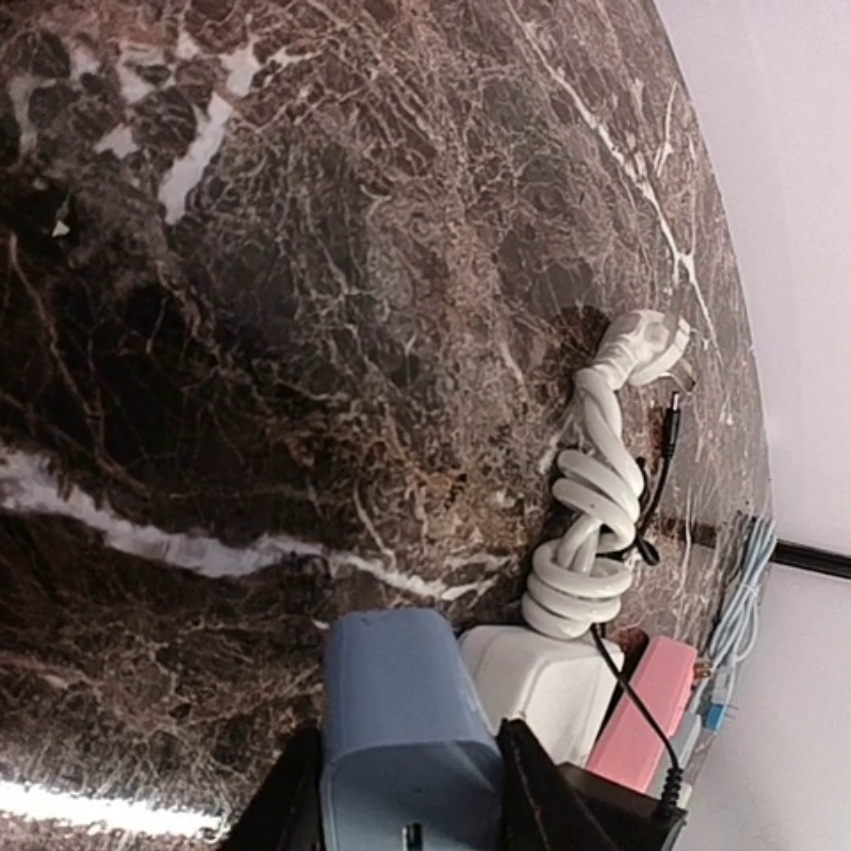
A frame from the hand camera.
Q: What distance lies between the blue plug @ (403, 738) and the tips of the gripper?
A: I estimate 1.9 centimeters.
